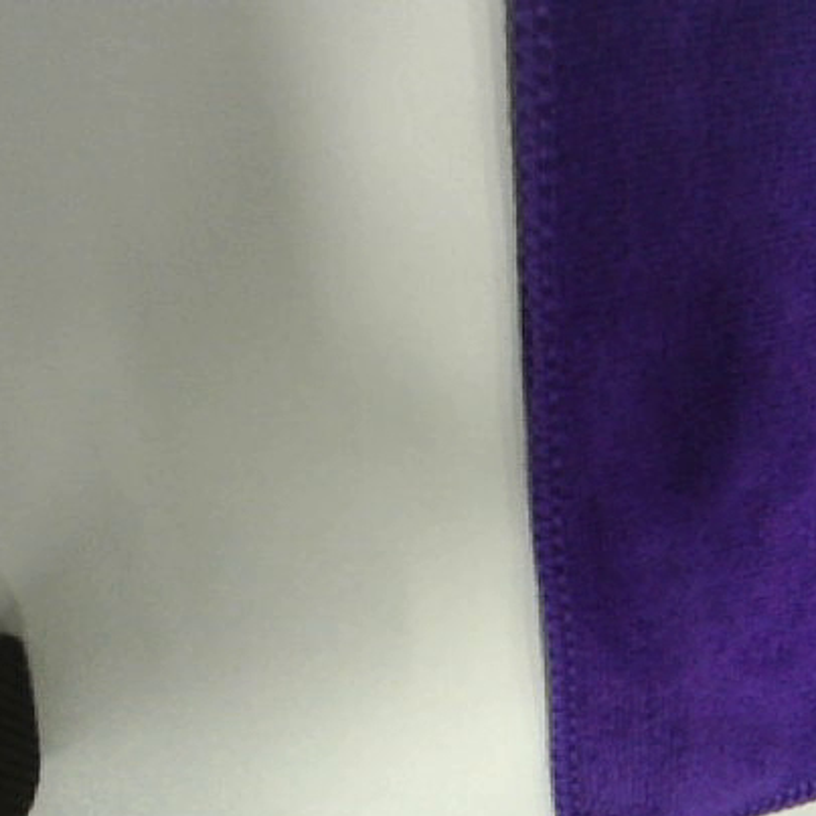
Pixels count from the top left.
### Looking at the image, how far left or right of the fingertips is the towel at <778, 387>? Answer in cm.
Should be 5.3 cm to the right.

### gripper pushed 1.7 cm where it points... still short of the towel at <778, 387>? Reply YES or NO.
YES.

